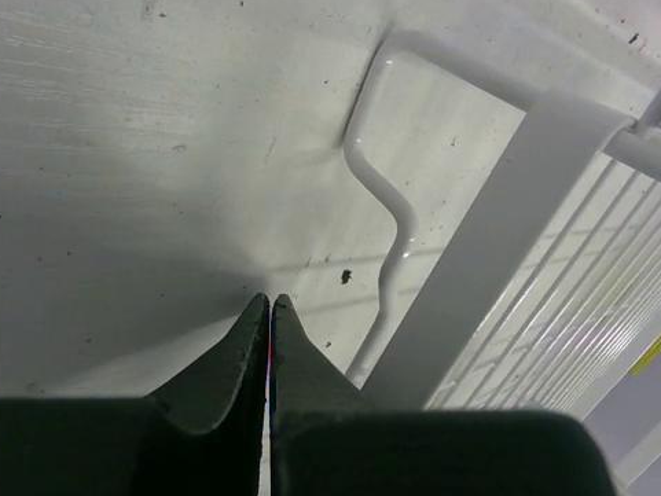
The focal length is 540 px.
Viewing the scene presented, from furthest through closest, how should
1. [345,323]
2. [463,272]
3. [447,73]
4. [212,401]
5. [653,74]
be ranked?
[653,74], [345,323], [447,73], [463,272], [212,401]

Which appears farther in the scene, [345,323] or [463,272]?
[345,323]

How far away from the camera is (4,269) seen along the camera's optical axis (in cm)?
9.4

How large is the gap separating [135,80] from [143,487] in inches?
2.94

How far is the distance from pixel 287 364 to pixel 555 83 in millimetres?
154

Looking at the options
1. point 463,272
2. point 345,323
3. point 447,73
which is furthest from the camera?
point 345,323

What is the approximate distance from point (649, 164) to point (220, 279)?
95 millimetres

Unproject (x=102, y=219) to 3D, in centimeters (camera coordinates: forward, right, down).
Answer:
(10.1, -4.5, -0.6)

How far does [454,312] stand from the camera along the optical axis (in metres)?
0.106

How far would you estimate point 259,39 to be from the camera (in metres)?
0.101

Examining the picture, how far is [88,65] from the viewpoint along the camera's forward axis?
0.082 m

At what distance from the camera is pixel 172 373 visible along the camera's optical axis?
146 mm

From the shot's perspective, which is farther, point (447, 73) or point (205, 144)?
point (447, 73)

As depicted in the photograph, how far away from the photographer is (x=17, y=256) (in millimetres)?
94

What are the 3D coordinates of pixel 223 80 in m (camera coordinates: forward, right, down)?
(0.101, -0.021, -0.032)

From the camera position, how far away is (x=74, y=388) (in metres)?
0.124

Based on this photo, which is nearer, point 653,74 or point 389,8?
point 389,8

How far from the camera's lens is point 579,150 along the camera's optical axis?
92 millimetres

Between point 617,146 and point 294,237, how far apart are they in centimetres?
8.0

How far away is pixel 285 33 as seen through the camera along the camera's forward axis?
10.4cm

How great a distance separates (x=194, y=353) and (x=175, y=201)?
5.4 cm

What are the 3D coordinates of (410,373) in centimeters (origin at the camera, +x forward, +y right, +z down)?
(11.3, 1.6, 2.6)

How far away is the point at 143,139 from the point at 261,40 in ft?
0.097
